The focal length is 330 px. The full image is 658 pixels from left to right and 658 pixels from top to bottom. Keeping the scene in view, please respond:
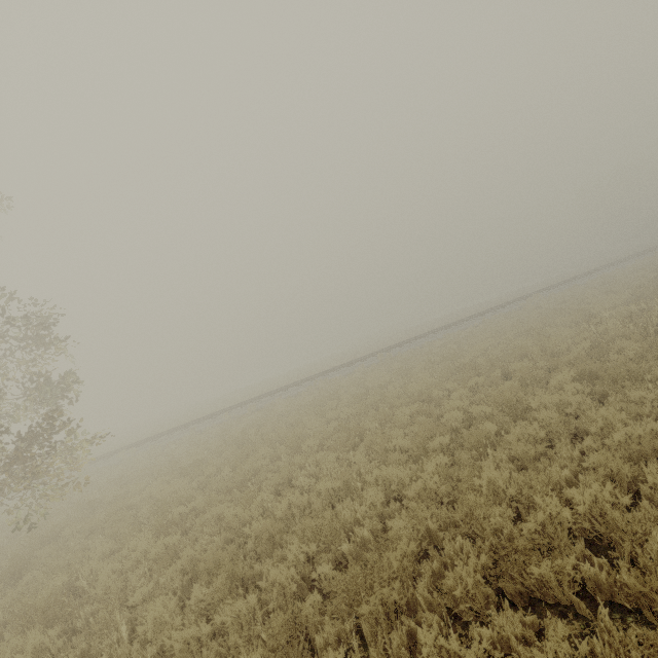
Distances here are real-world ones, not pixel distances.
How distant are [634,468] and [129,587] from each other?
27.7 ft

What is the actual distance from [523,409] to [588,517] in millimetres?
3782

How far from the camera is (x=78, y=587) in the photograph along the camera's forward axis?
22.2 ft

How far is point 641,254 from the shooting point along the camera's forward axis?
30.5 meters

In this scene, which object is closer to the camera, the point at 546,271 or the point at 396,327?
the point at 396,327

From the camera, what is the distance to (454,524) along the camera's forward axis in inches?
191

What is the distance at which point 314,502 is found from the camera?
679 centimetres

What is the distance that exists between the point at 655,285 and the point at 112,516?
23.9 m

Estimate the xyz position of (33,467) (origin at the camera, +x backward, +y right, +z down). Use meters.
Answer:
(-9.60, -8.63, 4.04)

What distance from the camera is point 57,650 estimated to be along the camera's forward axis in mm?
5012

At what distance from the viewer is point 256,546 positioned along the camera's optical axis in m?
6.18

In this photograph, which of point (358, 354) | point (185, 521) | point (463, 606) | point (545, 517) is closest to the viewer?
point (463, 606)

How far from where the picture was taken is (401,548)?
455 centimetres

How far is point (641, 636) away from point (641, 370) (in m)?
5.96

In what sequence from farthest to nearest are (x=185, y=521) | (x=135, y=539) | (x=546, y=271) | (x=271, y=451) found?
(x=546, y=271)
(x=271, y=451)
(x=185, y=521)
(x=135, y=539)

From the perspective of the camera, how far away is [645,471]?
4.13 meters

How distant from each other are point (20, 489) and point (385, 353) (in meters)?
21.4

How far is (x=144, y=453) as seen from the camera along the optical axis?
67.4ft

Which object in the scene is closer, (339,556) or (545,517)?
(545,517)

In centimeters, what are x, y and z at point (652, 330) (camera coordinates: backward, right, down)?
(-924, 908, 4)

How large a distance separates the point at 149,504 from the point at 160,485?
1.44 m

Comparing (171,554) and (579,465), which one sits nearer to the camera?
(579,465)

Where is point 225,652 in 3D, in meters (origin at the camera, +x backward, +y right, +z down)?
(-3.76, -1.18, 3.70)
